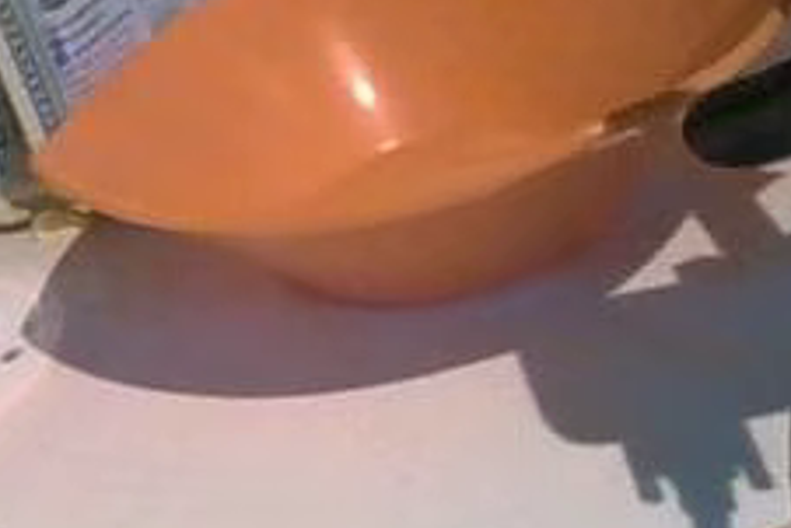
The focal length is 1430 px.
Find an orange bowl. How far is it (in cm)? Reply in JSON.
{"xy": [397, 117], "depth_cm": 42.1}
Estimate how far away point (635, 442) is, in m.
0.278
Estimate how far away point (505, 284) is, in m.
0.341
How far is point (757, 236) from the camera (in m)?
0.330
